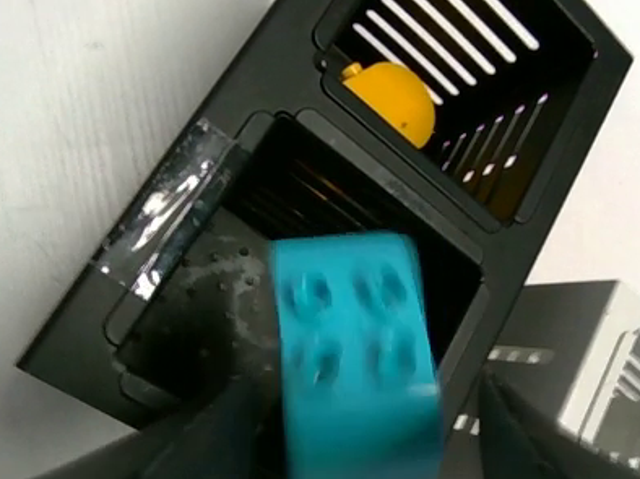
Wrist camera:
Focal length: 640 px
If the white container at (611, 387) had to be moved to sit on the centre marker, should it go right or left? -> Left
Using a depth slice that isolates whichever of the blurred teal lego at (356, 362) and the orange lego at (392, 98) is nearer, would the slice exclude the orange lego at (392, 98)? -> Yes
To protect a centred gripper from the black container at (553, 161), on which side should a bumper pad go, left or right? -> Right
